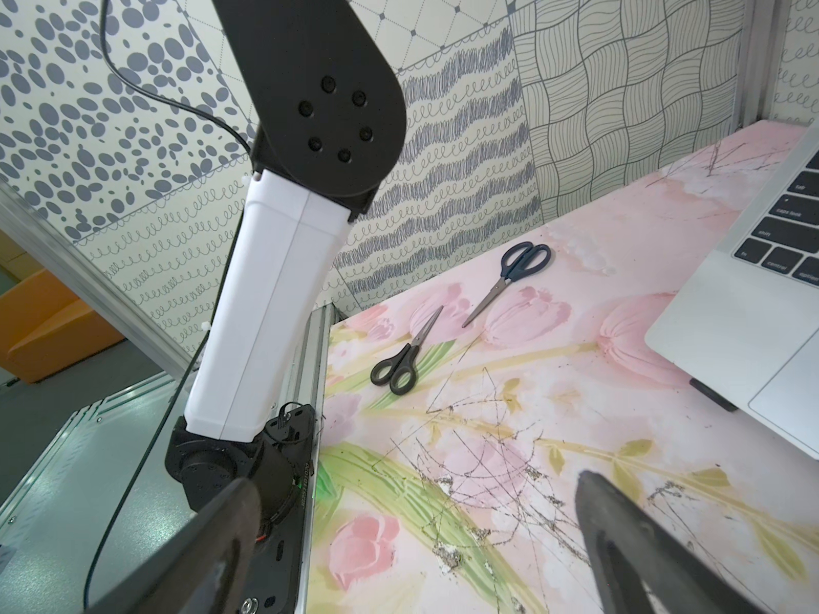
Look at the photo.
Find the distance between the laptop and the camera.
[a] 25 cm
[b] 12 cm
[a]
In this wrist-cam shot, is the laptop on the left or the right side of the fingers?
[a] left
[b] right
[b]
